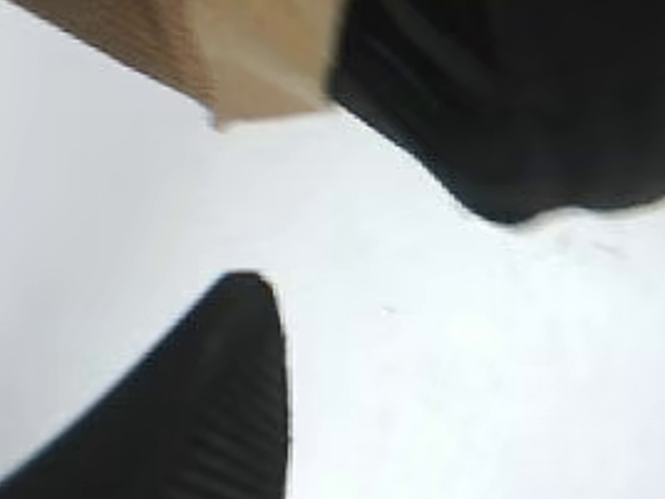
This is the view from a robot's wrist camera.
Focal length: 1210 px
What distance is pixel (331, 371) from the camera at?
0.392 m.
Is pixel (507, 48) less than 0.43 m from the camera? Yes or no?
Yes.
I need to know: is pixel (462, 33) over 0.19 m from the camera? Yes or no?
Yes.
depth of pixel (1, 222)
0.421 m.
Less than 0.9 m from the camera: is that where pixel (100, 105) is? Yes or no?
Yes.
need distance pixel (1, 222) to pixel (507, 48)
0.192 m.
